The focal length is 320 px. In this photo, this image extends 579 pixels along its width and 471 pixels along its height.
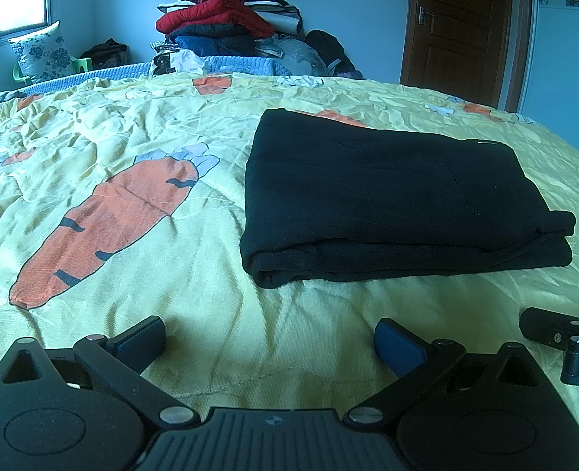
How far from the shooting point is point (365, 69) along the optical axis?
2.278 metres

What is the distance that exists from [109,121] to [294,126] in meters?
0.274

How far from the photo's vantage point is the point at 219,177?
0.859ft

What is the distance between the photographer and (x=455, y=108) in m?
0.564

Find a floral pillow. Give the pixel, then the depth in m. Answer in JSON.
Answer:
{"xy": [45, 53], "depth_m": 1.425}

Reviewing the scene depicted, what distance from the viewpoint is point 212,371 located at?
0.418ft

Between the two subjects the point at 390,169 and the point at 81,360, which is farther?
the point at 390,169

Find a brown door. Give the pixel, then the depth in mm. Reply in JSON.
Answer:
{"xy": [458, 24], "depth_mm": 1898}

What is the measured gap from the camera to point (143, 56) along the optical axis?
2272mm

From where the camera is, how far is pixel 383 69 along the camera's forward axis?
2.262 metres

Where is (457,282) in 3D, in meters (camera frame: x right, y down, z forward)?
(0.103, 0.028, 0.178)

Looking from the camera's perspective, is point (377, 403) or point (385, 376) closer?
point (377, 403)

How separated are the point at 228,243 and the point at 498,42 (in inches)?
115.05

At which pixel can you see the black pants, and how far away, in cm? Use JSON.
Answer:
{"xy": [397, 206], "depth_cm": 19.7}

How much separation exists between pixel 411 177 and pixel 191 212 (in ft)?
0.553

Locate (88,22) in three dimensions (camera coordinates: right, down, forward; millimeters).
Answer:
(-1720, -1892, 1952)

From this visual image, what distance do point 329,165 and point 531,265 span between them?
0.175m

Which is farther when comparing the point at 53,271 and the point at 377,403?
the point at 53,271

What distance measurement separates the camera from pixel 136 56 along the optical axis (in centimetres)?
226.8

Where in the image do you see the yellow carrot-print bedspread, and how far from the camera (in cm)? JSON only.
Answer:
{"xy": [125, 224], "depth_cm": 21.1}

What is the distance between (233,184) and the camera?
25.2 cm
